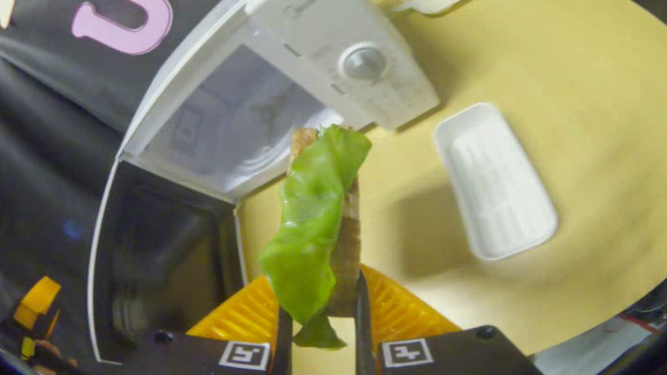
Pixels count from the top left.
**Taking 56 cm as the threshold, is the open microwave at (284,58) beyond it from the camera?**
no

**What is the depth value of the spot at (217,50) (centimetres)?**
Estimated at 22.5 cm.

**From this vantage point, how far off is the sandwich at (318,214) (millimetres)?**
The camera is 104 mm from the sandwich at (318,214).

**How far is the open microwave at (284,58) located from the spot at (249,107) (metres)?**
Just about 0.246 m.

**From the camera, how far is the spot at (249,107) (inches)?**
It's roughly 18.6 in from the lens.

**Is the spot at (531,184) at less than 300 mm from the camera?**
yes

